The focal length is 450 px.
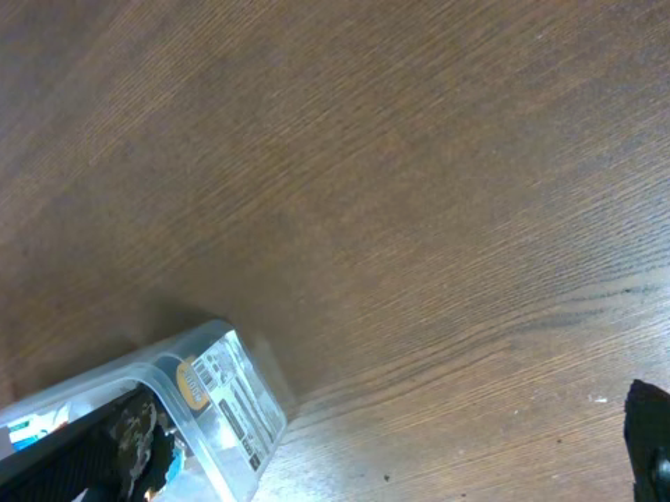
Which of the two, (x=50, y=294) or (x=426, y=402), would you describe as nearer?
(x=426, y=402)

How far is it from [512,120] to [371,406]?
23.1cm

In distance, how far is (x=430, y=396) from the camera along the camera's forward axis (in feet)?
1.093

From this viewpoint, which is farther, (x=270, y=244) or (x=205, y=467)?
(x=270, y=244)

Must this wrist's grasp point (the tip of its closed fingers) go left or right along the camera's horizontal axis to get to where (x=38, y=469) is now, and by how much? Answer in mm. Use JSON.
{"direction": "left", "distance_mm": 49}

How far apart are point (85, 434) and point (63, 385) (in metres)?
0.418

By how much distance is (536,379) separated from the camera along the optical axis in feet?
0.997

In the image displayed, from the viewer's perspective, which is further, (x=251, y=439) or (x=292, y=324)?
(x=292, y=324)

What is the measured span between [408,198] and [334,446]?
21.6 centimetres

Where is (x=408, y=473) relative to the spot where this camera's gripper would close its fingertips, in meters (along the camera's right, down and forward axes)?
(0.051, 0.144, 0.264)

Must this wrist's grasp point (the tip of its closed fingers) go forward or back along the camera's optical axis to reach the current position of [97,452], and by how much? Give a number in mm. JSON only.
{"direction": "back", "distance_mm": 19}

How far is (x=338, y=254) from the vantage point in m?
0.323

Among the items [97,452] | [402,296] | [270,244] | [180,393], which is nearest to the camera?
[97,452]

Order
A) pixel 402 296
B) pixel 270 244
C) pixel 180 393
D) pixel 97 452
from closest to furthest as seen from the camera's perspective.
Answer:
pixel 97 452
pixel 180 393
pixel 402 296
pixel 270 244

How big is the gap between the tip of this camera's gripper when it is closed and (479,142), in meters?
0.221

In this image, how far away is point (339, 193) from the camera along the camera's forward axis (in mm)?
310

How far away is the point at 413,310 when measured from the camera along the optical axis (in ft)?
1.041

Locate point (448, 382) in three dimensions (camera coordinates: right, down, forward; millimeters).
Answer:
(84, 96, 325)

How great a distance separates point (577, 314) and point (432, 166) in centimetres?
13.6

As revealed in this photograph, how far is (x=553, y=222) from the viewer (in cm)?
27.2

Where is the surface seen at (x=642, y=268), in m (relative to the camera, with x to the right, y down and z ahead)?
(0.190, 0.011, 0.263)

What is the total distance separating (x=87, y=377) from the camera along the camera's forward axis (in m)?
0.412

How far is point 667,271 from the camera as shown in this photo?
0.259 m

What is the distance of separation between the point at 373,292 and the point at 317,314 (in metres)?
0.048

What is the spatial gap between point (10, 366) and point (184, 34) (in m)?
0.367

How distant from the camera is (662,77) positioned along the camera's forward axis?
23.3 centimetres

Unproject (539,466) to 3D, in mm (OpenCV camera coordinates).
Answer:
(151, 160, 322)
